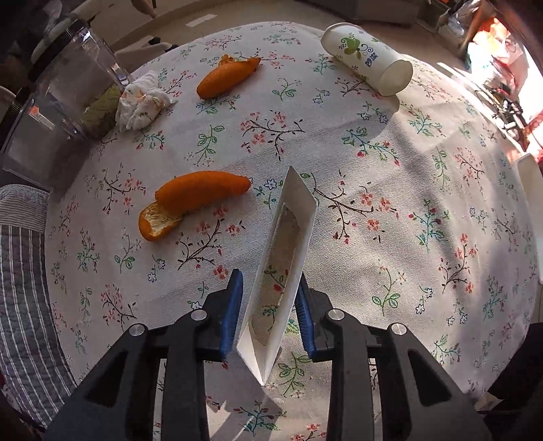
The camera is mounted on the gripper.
What's the as-the-crow-flies distance from point (216, 88) to the floral tablecloth at (390, 210)? Reply in plain English.
Answer: Measured point to point, point (216, 88) and the floral tablecloth at (390, 210) are 0.193 m apart.
Please tell me the depth of the floral tablecloth at (390, 210) as seen from the camera. Reply in plain English.
Answer: The distance between the lens and the floral tablecloth at (390, 210) is 0.140 m.
I want to know how far point (234, 69) is from the camera. Reply in plain English.
Answer: The z-distance from the camera to point (234, 69) is 0.167 m.
Checking: how far is point (247, 193) from my camera right now? Reply in plain English.
Answer: The camera is separated from point (247, 193) by 0.155 m.
Kindly provide the distance between point (247, 193) and point (362, 150). Reply in plain English.
Answer: Straight-line distance, point (247, 193) to point (362, 150): 0.101 m.
